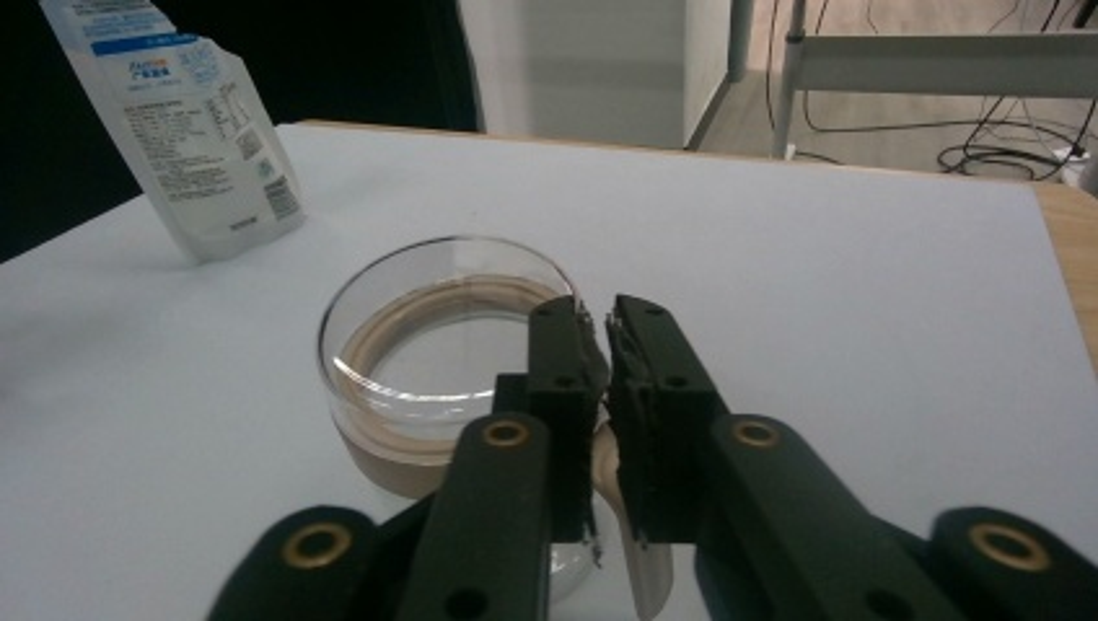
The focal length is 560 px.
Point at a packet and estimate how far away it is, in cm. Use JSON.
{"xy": [169, 89], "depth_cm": 35.4}
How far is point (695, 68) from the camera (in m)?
1.738
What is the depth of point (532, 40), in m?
1.703
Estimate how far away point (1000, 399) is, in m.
0.246
